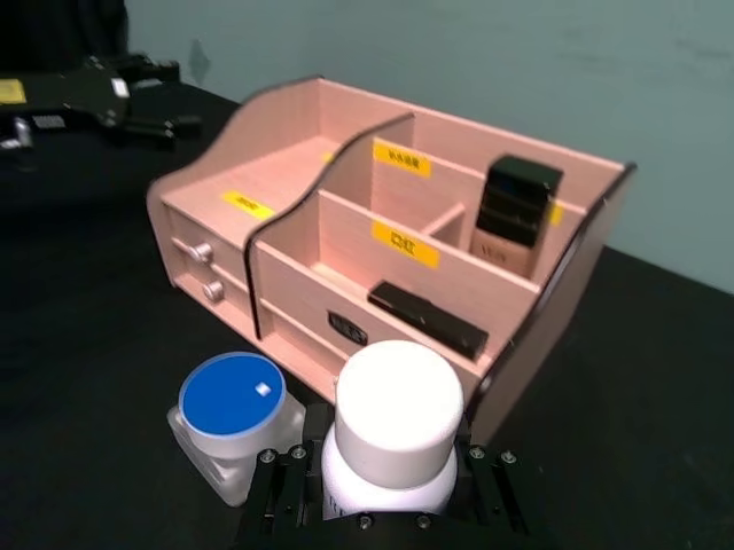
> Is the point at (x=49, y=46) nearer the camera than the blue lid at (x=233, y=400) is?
nope
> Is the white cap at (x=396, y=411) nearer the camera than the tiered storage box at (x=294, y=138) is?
yep
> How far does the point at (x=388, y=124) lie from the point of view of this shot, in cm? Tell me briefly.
The estimated depth of the point at (x=388, y=124) from the camera is 34.0 cm.
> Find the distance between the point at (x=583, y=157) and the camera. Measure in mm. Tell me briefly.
Measured from the camera, the point at (x=583, y=157) is 293 mm away.
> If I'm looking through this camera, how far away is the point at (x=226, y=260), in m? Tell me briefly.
Along the camera's viewing axis, the point at (x=226, y=260) is 0.318 m out.
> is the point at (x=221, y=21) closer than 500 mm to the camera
nope
